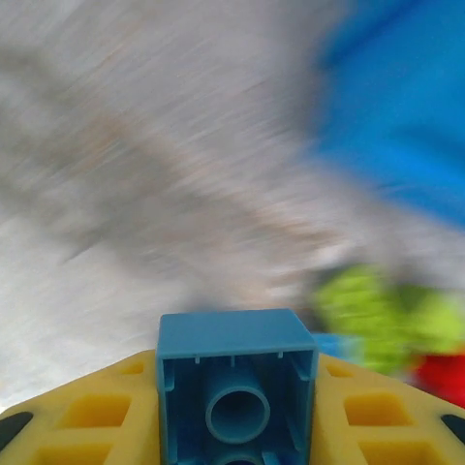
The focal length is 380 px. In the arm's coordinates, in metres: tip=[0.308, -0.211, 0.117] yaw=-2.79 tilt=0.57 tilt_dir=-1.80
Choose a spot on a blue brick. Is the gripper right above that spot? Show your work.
Blue brick: pixel (236, 370)
Where the gripper would land: (234, 376)
Error right in the image ≈ -0.005 m
Error up in the image ≈ 0.007 m
Image right, in the arm's axes = (cos(yaw), sin(yaw)) = (cos(-2.79), sin(-2.79)) = (-0.939, -0.344)
Image up, in the arm's axes = (-sin(yaw), cos(yaw)) = (0.344, -0.939)
Move = error right · image right + error up · image up = -0.005 · (-0.939, -0.344) + 0.007 · (0.344, -0.939) = (0.007, -0.005) m
New position = tip + move = (0.308, -0.211) + (0.007, -0.005) = (0.315, -0.216) m
Length of the move = √(0.007² + (-0.005)²) = 0.009 m
Lined up (within 0.02 m)? 0.009 < 0.02, so yes
